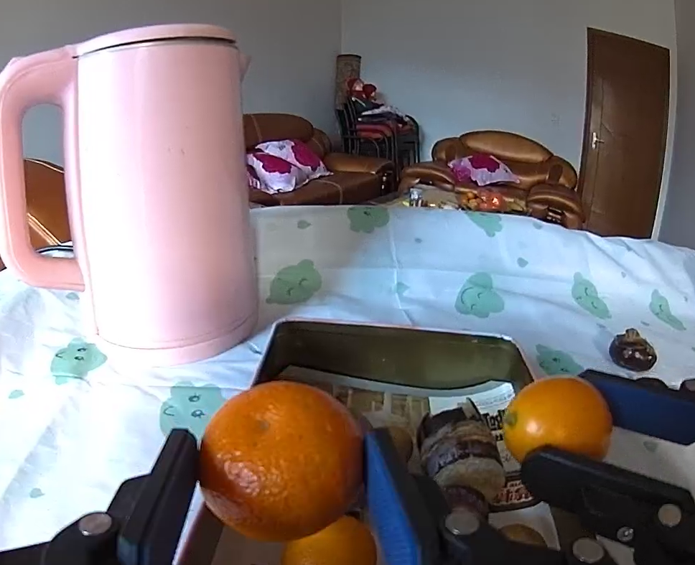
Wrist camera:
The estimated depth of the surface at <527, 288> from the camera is 43 centimetres.
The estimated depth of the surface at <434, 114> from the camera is 424 centimetres.
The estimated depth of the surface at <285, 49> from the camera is 360 centimetres.
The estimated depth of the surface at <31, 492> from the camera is 16 centimetres.
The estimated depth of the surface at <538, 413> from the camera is 12 centimetres.
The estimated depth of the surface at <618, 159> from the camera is 361 centimetres.
